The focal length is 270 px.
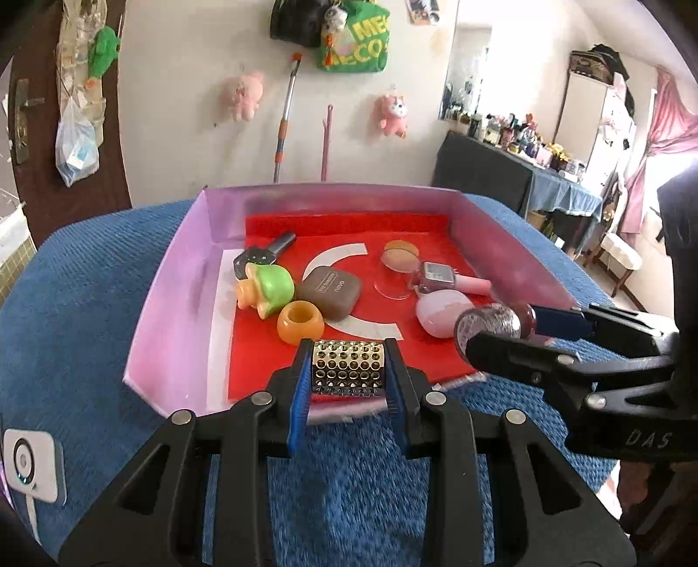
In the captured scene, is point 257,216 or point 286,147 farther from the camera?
point 286,147

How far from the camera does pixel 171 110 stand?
890mm

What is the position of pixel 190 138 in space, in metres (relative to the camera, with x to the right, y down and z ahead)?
(-0.760, -0.682, 1.024)

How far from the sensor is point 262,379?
6.72 inches

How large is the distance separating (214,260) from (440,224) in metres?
0.28

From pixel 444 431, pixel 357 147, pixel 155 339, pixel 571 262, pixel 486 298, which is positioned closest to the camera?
pixel 444 431

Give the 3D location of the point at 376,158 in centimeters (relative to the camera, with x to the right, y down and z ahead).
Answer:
(16.7, -67.2, 140.4)

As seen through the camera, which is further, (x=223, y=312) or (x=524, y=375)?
(x=223, y=312)

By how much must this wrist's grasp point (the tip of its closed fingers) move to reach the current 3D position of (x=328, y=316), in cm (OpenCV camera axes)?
(-1.5, -0.4, 8.9)

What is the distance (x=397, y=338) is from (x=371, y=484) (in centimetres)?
11.8

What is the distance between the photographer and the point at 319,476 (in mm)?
126

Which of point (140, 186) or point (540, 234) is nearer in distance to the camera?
point (540, 234)

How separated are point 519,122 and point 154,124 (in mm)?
2213

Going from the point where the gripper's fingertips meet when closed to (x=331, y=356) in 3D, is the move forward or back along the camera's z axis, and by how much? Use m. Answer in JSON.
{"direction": "back", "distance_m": 0.024}

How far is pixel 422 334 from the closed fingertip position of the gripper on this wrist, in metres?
0.11

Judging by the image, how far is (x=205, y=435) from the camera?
0.06 meters

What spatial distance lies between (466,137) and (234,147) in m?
1.25

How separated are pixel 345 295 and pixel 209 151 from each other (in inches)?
50.52

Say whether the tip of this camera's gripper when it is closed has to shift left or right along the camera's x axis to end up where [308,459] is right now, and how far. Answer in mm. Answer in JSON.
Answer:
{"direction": "left", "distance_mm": 23}

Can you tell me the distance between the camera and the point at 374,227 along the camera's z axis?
0.32 metres

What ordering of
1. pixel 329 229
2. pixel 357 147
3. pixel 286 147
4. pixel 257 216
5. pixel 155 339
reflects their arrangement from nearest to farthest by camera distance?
pixel 155 339, pixel 257 216, pixel 329 229, pixel 286 147, pixel 357 147

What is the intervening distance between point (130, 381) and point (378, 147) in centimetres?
151.5

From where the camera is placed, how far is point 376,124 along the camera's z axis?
127.2cm

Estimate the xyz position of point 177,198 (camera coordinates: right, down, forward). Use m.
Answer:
(-0.910, -0.432, 1.196)

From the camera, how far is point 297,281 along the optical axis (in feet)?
0.83

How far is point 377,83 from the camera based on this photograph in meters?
1.12

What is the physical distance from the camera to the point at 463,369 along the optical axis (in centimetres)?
19.2
